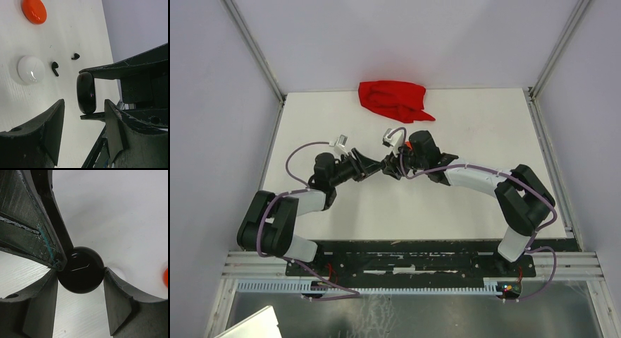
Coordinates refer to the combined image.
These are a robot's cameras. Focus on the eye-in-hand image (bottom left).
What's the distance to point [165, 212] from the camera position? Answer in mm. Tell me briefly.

In camera coordinates, point [165, 212] has a depth of 276 mm.

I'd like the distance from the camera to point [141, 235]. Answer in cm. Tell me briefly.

In camera coordinates, point [141, 235] has a depth of 26.8 cm.

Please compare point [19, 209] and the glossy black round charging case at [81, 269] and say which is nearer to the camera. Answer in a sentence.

Measured from the camera, the closer of point [19, 209] and the glossy black round charging case at [81, 269] is point [19, 209].

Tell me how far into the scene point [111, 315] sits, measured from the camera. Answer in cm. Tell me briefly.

The depth of point [111, 315] is 10.3 cm.

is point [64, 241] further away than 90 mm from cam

Yes.

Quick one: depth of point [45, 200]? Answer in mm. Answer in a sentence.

Seen from the camera, point [45, 200] lies at a depth of 135 mm.

